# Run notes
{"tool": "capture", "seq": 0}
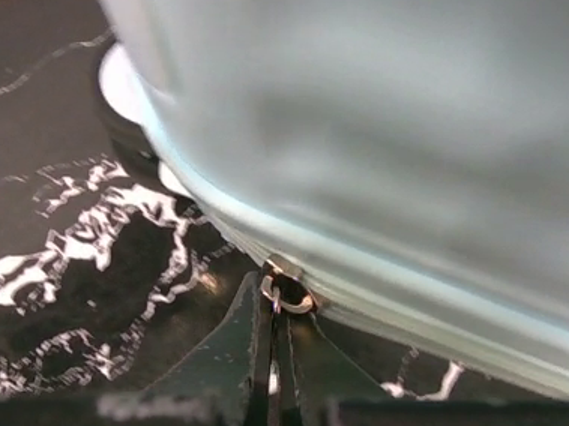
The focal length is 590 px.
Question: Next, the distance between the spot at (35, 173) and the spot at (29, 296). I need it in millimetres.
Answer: 55

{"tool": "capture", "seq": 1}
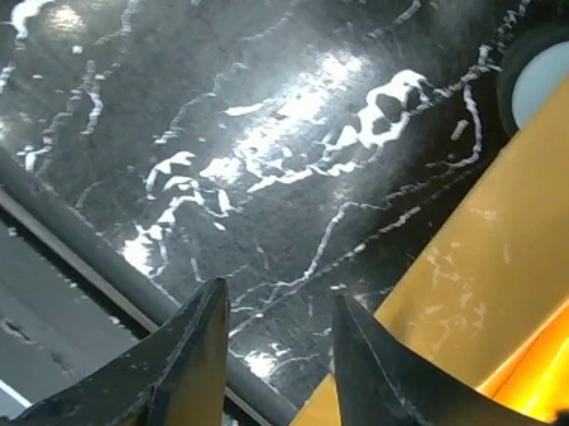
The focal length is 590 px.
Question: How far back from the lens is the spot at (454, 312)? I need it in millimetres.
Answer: 167

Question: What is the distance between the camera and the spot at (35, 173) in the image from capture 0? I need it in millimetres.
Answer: 260

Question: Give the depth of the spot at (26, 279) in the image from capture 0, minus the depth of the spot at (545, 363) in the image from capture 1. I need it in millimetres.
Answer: 42

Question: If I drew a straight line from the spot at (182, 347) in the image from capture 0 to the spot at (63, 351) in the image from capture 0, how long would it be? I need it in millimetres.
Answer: 49

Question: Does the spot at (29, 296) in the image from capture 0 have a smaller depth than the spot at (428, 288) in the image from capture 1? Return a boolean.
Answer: False

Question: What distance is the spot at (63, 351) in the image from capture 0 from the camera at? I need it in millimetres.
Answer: 240

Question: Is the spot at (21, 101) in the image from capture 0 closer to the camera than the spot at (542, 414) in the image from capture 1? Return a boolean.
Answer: False

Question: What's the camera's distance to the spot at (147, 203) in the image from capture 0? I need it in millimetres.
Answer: 255

